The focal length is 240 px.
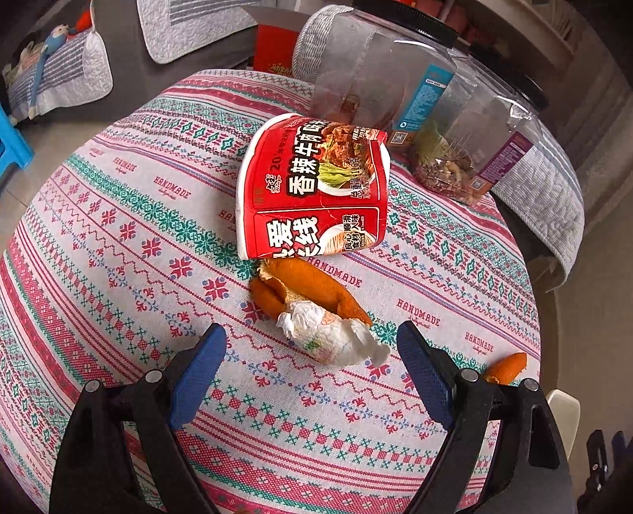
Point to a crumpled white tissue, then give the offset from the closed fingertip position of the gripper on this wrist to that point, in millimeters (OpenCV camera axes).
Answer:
(332, 336), offset (10, 1, -17)

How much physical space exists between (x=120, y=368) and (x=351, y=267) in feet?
0.57

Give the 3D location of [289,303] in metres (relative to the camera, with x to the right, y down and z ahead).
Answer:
(-0.012, 0.022, 0.125)

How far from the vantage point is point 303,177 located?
13.0 cm

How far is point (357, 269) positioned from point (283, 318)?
2.89 inches

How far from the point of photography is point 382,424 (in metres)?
0.13

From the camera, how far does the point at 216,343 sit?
0.329 feet

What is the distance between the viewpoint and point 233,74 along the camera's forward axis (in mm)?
246

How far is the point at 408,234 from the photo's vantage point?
185mm

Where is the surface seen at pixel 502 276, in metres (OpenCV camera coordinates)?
(0.201, 0.016, 0.200)

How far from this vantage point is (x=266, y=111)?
8.57 inches

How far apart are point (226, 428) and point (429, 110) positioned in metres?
0.29

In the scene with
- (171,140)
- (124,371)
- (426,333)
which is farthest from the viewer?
(171,140)

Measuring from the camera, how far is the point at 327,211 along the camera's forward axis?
133mm

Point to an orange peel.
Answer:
(305, 289)

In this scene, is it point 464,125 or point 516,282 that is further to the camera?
point 516,282

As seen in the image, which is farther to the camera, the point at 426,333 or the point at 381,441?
the point at 426,333

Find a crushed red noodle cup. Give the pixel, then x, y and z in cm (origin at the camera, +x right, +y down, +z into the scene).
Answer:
(313,186), at (0.1, -4.1, 12.9)

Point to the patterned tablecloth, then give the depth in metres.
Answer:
[119,222], 0.143 metres

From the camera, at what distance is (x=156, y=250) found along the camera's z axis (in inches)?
5.62

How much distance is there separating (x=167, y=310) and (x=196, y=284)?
0.085ft
